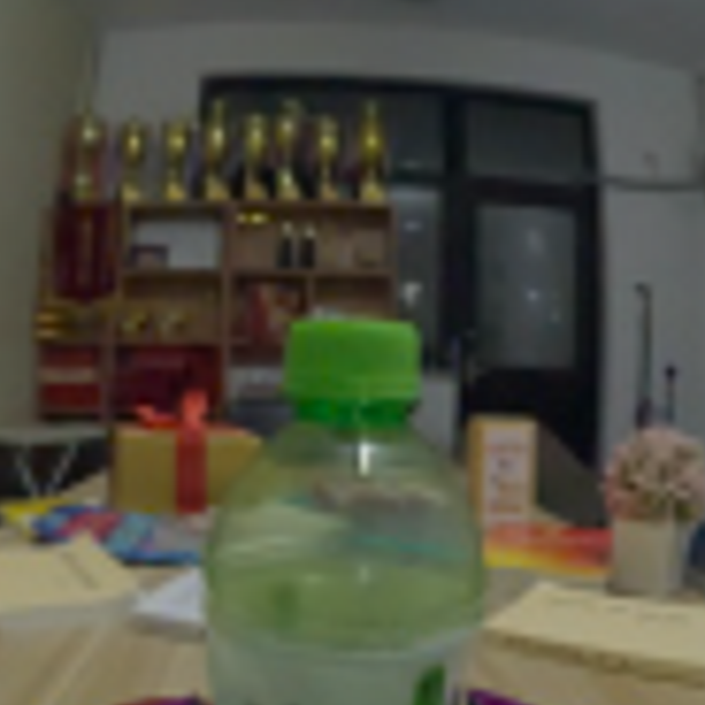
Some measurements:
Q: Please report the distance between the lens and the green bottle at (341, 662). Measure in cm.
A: roughly 10.9 centimeters
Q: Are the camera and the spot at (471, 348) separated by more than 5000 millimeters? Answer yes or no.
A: no
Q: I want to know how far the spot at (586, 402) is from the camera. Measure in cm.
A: roughly 374.6 centimeters
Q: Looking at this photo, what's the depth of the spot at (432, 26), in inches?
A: roughly 146.3 inches
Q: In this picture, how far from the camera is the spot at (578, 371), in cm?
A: roughly 375.2 centimeters
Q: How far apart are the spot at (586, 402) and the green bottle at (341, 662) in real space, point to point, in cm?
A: roughly 389.1 centimeters
